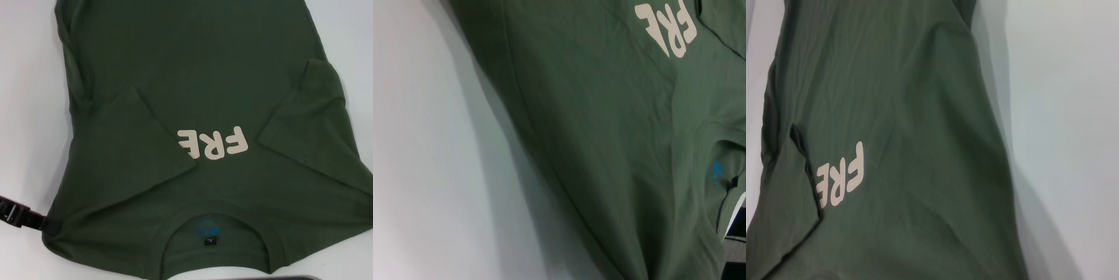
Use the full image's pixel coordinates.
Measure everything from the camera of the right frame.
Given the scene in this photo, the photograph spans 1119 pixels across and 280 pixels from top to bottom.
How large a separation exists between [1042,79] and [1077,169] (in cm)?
6.0

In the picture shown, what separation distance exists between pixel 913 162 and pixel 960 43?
0.099 m

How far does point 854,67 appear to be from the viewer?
0.418 meters

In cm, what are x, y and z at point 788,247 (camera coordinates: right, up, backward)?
(-18.4, -13.1, -44.4)

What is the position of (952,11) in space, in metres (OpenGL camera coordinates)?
(0.013, 0.102, -0.278)

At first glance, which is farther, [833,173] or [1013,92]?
[833,173]

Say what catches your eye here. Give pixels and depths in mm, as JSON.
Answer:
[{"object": "shirt", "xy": [898, 117], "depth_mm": 302}]

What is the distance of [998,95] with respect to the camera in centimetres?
24.1

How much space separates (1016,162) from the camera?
0.716 ft

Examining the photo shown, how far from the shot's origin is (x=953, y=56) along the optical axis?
0.262 metres

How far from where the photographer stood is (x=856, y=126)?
0.381 m

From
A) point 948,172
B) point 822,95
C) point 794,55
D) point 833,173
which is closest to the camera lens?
point 948,172

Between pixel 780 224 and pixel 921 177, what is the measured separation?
0.983 feet

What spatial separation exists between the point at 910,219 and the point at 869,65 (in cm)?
19.2

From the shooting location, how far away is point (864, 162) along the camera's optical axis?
0.345 metres

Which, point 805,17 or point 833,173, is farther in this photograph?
point 805,17

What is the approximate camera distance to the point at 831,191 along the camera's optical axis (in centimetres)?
39.2

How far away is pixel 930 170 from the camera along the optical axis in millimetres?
263
